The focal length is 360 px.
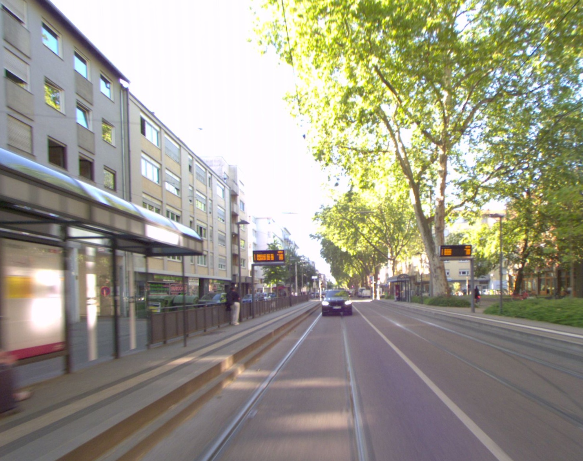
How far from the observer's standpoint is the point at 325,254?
74.7 meters

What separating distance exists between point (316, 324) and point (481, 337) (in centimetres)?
895

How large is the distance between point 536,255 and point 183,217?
32099mm

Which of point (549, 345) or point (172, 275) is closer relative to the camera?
point (549, 345)

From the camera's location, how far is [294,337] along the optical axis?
12.7 metres

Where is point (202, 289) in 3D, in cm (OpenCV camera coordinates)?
(-879, 613, 3722)

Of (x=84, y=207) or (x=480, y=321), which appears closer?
(x=84, y=207)

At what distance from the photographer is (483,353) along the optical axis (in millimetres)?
8074

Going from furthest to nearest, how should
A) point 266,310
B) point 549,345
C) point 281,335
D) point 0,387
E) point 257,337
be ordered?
point 266,310, point 281,335, point 257,337, point 549,345, point 0,387

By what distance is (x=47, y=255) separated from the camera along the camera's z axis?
609 centimetres

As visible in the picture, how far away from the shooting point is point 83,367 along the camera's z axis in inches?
323

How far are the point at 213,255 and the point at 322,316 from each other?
20469mm

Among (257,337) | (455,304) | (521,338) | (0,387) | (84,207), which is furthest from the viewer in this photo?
(455,304)

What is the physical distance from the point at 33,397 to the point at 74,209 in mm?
2845

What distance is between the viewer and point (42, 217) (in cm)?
441

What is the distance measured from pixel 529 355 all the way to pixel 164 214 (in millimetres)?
27261

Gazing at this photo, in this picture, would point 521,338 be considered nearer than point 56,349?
No

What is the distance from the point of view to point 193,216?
117ft

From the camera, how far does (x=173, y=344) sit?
1025 centimetres

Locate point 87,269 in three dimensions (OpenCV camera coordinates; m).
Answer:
(-3.66, 0.77, 7.04)

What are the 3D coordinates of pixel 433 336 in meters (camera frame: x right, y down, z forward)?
(4.99, 3.64, 11.53)

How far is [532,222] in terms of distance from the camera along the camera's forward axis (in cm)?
2940

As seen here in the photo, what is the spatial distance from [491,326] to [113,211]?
36.8ft
